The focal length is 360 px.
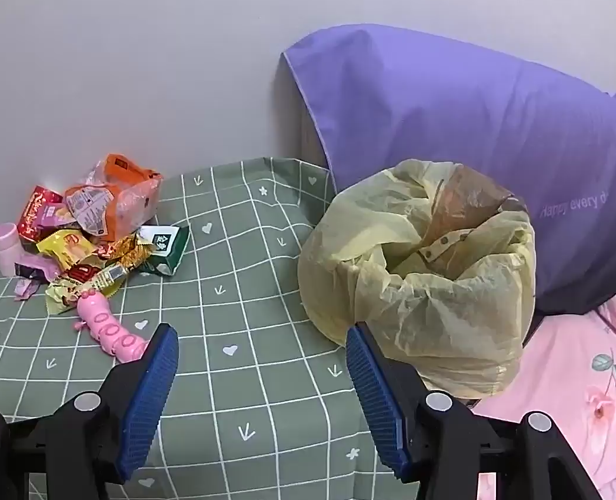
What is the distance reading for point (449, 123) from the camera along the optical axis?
0.470 m

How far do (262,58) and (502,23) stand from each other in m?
0.504

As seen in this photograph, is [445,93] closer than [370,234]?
No

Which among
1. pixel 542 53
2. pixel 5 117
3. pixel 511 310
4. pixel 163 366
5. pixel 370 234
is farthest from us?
pixel 542 53

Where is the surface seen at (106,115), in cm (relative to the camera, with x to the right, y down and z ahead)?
(-29.5, -20.3, 45.4)

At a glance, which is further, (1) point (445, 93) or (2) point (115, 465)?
(1) point (445, 93)

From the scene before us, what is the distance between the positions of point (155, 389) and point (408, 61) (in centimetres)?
52.3

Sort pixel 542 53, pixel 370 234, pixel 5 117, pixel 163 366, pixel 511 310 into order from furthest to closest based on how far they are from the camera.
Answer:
pixel 542 53
pixel 5 117
pixel 370 234
pixel 511 310
pixel 163 366

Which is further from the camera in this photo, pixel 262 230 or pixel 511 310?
pixel 262 230

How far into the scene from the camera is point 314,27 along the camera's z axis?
482 mm

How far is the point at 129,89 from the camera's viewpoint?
447mm

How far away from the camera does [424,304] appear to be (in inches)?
10.68

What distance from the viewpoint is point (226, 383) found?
311 mm

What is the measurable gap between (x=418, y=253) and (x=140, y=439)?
33.6 centimetres

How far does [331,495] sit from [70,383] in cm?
27.4

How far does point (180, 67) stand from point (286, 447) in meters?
0.497

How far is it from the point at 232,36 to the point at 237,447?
1.688ft

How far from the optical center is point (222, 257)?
45.7 centimetres

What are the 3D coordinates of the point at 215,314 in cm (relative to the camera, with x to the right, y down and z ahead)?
(-10.1, 7.2, 39.1)

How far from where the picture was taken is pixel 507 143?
50.1 cm

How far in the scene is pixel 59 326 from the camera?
339 mm

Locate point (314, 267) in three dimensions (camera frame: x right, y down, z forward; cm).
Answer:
(0.6, 1.7, 35.2)

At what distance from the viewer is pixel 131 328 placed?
357 millimetres
